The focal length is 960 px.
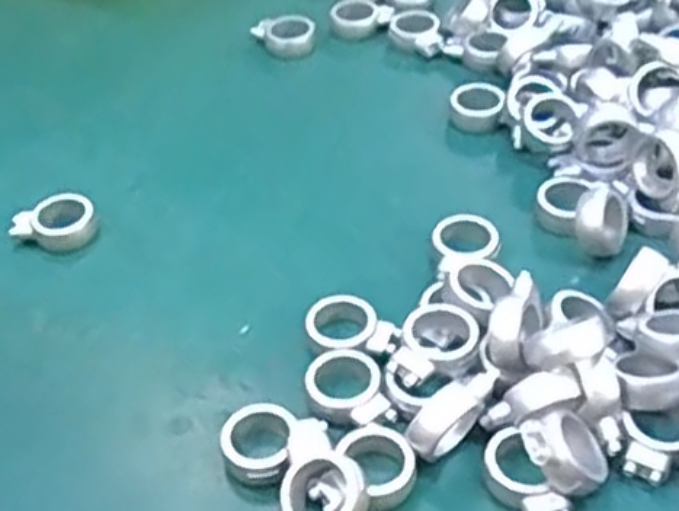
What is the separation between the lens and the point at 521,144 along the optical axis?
0.42 meters

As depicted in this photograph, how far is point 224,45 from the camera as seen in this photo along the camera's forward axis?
513 millimetres

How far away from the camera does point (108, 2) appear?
561 millimetres

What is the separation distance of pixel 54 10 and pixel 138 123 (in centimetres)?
13.0

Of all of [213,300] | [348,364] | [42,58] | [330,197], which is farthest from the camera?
[42,58]

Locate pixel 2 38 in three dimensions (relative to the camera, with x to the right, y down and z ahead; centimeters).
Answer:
(-18.3, -11.7, 52.4)

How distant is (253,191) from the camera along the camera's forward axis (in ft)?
1.39

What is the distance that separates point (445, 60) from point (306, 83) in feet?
0.23

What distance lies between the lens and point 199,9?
21.53 inches

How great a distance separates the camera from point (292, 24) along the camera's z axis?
497 millimetres

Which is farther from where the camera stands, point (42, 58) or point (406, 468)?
point (42, 58)

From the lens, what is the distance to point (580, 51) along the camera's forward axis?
17.67 inches

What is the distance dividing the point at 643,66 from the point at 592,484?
0.21 meters

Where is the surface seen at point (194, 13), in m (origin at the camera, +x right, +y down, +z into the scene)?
(-0.082, -0.135, 0.544)

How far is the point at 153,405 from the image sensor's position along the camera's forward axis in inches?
13.13

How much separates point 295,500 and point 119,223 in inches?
6.44

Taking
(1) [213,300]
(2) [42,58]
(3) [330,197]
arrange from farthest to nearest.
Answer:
(2) [42,58], (3) [330,197], (1) [213,300]

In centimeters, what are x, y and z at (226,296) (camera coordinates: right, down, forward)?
(-4.4, 1.6, 37.2)

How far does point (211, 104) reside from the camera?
1.565 ft

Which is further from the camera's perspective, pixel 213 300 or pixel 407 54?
pixel 407 54

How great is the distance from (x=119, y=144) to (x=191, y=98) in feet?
0.17

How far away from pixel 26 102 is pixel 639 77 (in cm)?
28.9

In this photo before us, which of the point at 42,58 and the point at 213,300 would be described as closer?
the point at 213,300
